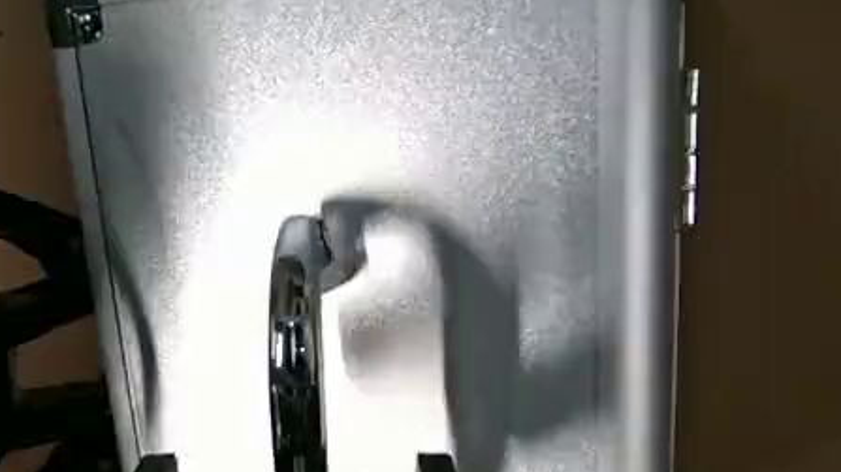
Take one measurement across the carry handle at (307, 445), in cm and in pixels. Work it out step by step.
Real size ~ 1.1 cm
Endpoints: (273, 447), (326, 445)
Size in pixels = sqrt((326 - 273)**2 + (447 - 445)**2) = 53 px
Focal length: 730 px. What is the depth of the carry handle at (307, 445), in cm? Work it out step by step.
Depth = focal length * real size / size in pixels = 730 * 1.1 / 53 = 15.2 cm
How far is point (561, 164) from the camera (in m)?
0.152
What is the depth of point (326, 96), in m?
0.169
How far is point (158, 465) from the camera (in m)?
0.139
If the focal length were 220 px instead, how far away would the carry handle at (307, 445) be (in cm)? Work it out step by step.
Depth = focal length * real size / size in pixels = 220 * 1.1 / 53 = 4.6 cm
